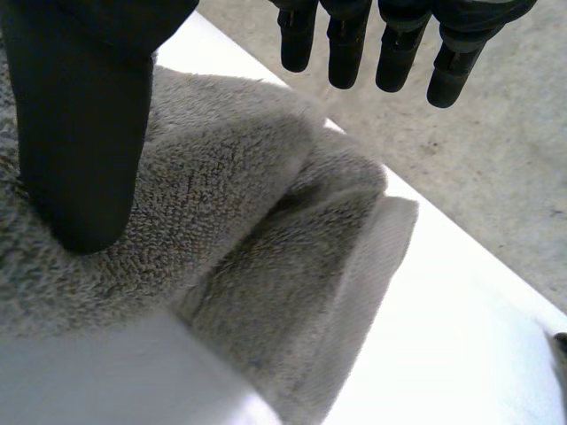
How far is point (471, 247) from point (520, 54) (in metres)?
0.287

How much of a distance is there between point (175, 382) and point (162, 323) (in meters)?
0.024

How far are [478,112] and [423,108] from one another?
8.2cm

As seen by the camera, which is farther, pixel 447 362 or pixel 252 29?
pixel 252 29

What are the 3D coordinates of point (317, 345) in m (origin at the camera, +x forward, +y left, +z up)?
(0.137, -0.015, -0.053)

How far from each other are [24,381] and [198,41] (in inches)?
22.81

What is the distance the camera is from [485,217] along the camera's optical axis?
1.842 ft

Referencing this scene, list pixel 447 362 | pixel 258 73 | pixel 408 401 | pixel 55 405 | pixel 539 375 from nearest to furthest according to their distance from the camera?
pixel 55 405 < pixel 408 401 < pixel 447 362 < pixel 539 375 < pixel 258 73

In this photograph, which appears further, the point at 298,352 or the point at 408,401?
the point at 408,401

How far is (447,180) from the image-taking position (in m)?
0.575

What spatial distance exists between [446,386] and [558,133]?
46.2 cm

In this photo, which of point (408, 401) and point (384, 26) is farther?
point (384, 26)

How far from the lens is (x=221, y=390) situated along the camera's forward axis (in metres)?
0.131

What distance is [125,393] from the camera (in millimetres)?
111

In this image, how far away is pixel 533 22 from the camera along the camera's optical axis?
0.480 m

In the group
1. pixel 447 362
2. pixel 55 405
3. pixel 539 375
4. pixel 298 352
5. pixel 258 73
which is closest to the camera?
pixel 55 405

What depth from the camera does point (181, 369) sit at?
128 mm

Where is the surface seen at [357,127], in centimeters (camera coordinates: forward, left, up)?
(62.9, -13.9, 14.9)

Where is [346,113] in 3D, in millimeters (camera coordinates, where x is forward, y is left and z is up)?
(633, -121, 174)

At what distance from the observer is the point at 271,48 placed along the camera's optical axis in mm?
676

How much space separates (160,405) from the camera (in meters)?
0.114

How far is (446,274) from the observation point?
1.196 feet

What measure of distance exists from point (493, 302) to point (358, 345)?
1.043ft
